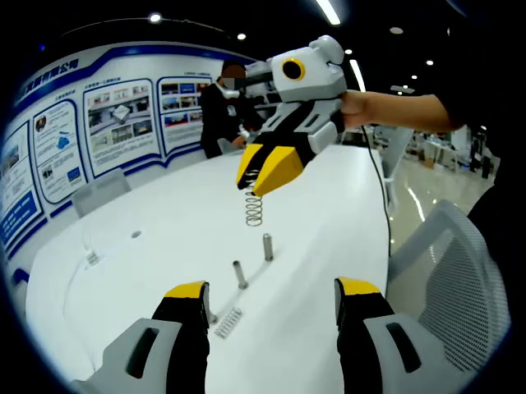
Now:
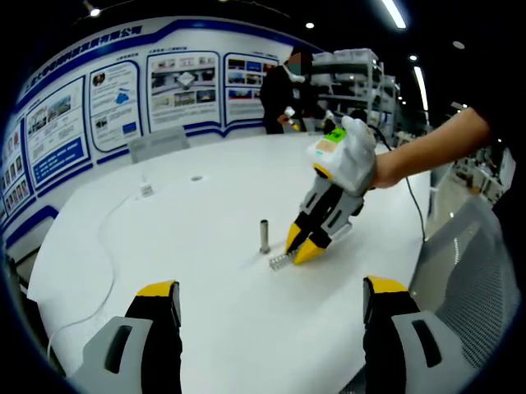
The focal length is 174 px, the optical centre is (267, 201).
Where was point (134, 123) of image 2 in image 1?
[77, 168]
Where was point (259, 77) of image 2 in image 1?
[193, 98]
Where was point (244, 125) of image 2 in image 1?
[184, 151]
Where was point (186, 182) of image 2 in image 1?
[128, 241]
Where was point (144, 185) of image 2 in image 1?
[87, 253]
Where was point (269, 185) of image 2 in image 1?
[207, 232]
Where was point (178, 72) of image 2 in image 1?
[113, 106]
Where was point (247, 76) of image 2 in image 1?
[181, 100]
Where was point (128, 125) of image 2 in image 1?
[72, 171]
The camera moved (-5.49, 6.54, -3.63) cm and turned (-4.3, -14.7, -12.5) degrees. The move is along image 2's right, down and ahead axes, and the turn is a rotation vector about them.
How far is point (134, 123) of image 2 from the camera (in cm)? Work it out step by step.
In image 1: (77, 168)
Lens distortion: too large to triangulate
Depth by eye ≈ 141.4 cm
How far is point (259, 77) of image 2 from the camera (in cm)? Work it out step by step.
In image 1: (193, 98)
Lens distortion: too large to triangulate
Depth by eye ≈ 212.0 cm
